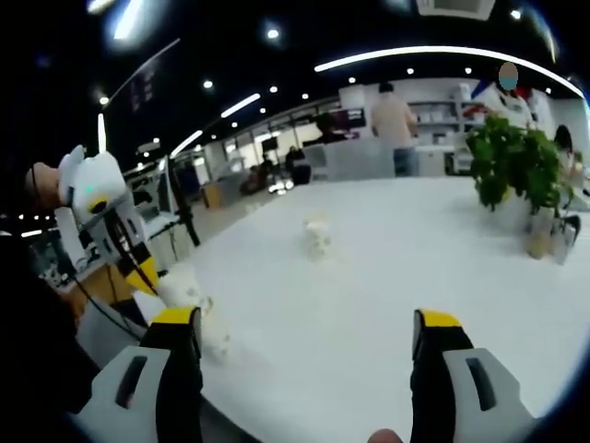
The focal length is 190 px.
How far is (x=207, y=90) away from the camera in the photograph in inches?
122.02

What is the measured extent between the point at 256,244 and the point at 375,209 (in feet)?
1.427

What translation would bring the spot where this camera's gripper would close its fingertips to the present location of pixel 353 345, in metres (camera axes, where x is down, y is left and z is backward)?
(0.115, -0.057, -0.105)

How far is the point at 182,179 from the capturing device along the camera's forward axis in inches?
198.08

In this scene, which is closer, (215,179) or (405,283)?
(405,283)

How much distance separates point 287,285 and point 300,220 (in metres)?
0.377

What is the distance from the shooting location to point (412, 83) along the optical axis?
3.389m

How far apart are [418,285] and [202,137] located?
254.46 inches

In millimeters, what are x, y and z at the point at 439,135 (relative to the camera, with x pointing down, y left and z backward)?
(-2156, -3228, -3543)

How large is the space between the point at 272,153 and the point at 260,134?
84.0cm

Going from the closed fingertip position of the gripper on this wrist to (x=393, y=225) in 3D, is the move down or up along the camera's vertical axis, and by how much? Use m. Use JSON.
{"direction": "up", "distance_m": 0.053}

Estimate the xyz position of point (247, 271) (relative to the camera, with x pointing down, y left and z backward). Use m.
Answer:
(0.122, 0.149, -0.482)

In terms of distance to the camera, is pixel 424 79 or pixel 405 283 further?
pixel 424 79

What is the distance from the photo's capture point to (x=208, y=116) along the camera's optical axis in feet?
14.315

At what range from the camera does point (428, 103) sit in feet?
11.052

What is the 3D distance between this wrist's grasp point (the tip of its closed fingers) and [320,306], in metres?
0.213

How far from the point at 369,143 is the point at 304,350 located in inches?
44.54

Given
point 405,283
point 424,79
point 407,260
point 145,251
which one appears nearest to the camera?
point 145,251

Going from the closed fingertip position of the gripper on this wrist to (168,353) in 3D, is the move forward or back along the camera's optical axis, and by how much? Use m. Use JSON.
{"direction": "back", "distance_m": 0.077}

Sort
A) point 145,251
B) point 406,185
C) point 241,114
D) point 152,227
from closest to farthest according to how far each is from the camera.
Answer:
1. point 145,251
2. point 152,227
3. point 406,185
4. point 241,114

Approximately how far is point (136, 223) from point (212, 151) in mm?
6166

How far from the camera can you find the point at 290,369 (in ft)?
0.705

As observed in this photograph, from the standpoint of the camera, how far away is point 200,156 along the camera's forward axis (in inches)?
203.11

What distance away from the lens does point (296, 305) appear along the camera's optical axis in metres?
0.339

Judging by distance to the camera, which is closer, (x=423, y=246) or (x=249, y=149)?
(x=423, y=246)

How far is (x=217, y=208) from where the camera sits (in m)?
5.233

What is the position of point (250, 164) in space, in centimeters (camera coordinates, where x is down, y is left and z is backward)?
(-185.5, 170.0, -570.7)
